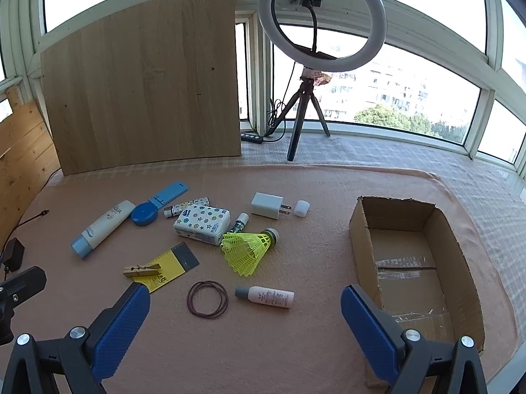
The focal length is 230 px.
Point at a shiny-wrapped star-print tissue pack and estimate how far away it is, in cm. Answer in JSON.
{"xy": [202, 224], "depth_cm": 33.4}
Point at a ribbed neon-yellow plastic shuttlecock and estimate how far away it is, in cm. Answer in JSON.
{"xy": [246, 249], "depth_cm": 28.1}
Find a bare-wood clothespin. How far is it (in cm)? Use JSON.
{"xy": [142, 269], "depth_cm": 29.8}
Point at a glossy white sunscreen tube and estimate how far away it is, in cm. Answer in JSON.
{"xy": [103, 229], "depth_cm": 33.9}
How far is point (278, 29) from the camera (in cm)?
34.9
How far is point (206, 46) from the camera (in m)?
0.367
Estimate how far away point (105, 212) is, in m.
0.407
